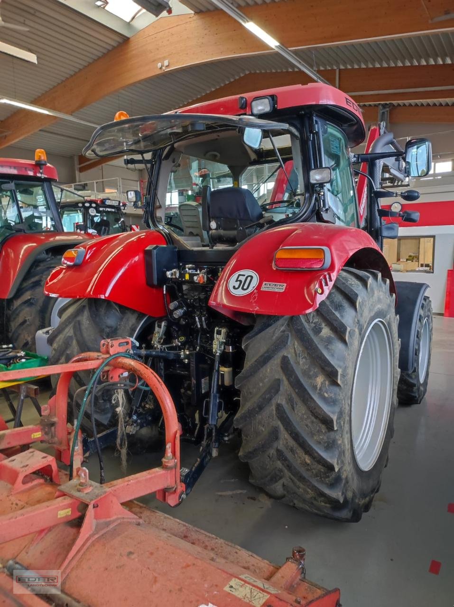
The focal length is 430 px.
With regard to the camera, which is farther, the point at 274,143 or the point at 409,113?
the point at 409,113

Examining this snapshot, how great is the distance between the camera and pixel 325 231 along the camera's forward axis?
1798 millimetres

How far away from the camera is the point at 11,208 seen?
4.62m

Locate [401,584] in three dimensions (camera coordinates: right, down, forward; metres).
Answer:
(0.68, 1.10, 1.67)

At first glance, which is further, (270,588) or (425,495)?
(425,495)

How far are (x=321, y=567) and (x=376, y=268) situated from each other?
5.25 feet

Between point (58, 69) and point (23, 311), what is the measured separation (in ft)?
29.8

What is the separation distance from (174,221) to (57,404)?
4.43ft

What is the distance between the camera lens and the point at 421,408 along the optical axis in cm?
361

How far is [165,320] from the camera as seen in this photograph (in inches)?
89.5

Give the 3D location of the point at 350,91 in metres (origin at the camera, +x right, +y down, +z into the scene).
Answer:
(2.97, -5.07, 10.25)

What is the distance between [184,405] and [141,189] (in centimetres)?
154

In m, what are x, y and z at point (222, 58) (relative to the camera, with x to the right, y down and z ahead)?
(-0.08, -4.70, 8.20)

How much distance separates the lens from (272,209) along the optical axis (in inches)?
90.4

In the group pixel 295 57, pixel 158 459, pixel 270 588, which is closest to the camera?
pixel 270 588

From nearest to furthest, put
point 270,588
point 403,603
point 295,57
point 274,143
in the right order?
point 270,588
point 403,603
point 274,143
point 295,57

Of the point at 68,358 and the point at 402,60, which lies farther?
the point at 402,60

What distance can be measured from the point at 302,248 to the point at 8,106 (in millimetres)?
13703

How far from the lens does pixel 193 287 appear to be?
88.7 inches

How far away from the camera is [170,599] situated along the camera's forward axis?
1.08 meters

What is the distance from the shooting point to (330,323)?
66.8 inches

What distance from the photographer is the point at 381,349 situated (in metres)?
2.36

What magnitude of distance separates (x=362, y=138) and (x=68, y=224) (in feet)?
37.9
